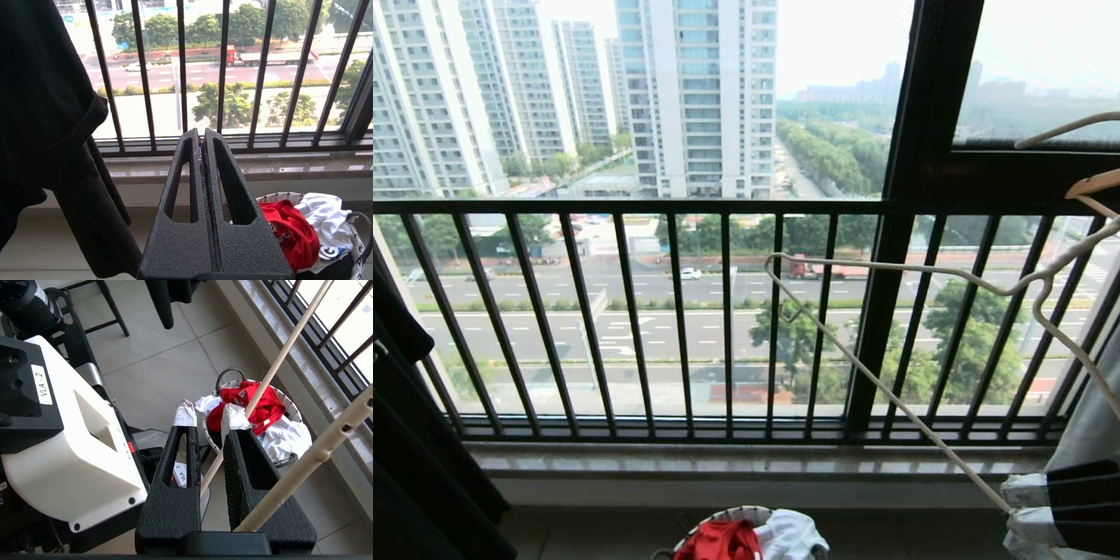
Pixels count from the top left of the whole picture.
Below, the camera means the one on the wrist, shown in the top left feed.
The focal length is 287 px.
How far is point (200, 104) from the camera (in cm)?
102.0
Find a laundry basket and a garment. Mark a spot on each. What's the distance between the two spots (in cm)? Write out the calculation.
Laundry basket: at (357, 270), depth ≈ 73.4 cm
Garment: at (289, 234), depth ≈ 71.8 cm
Offset in the image plane ≈ 21.1 cm
Depth offset = 73.4 - 71.8 = 1.6 cm
Distance = sqrt(offset in the image plane^2 + depth offset^2) = sqrt(21.1^2 + 1.6^2) = 21.2 cm
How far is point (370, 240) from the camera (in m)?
0.73
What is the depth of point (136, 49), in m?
0.86
